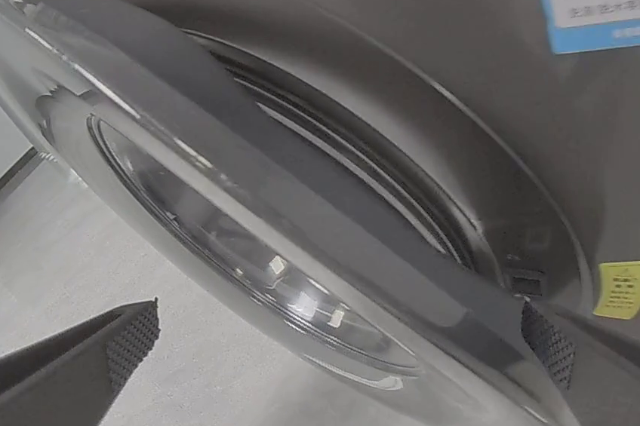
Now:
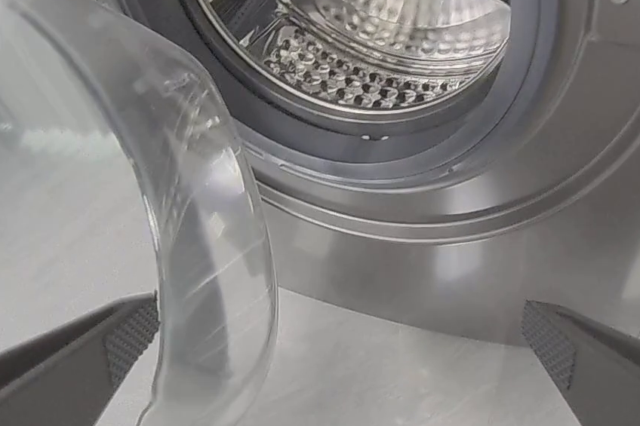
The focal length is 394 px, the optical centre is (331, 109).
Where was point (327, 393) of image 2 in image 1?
out of view
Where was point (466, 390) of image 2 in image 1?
out of view
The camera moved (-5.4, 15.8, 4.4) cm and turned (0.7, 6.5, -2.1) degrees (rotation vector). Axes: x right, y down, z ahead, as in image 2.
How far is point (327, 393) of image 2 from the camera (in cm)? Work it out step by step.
Same point in image 1: out of view, so can't triangulate
Depth by eye ≈ 44.9 cm
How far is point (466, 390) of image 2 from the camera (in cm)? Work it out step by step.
Same point in image 1: out of view, so can't triangulate
Depth by eye ≈ 39.4 cm
